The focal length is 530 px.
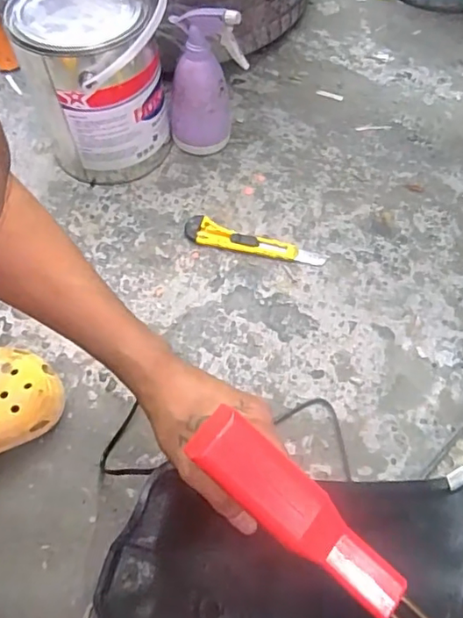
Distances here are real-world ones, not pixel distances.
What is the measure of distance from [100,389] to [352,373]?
27.2 cm

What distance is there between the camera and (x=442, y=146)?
75.3cm

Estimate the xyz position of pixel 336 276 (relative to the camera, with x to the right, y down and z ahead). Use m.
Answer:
(0.132, -0.047, 0.649)

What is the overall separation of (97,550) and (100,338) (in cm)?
23.5

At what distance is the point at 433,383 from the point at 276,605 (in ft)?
0.891

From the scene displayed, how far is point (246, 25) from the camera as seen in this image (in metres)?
0.770

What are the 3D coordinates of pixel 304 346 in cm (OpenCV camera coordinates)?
(8.5, 3.4, 60.5)

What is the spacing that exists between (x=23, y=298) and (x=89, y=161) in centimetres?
34.2

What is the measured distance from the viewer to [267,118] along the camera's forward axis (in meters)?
0.784

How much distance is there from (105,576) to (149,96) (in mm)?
506

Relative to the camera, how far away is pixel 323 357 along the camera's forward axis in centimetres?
60.1

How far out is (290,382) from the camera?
1.938 ft

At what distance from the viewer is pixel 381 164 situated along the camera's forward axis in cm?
73.8

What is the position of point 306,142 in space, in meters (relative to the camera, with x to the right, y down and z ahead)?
(0.115, -0.256, 0.763)

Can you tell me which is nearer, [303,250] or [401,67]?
[303,250]

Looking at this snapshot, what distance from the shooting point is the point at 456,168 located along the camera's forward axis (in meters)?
0.729

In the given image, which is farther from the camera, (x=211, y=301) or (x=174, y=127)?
(x=174, y=127)

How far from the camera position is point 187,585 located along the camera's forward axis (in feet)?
1.636

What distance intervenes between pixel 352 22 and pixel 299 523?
88.6cm

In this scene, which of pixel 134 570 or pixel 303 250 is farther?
pixel 303 250

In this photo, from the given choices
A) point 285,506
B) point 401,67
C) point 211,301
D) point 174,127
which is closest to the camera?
point 285,506

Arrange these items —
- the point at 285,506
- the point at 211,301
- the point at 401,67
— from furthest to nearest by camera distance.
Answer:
the point at 401,67 > the point at 211,301 > the point at 285,506

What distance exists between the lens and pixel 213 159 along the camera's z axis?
739mm
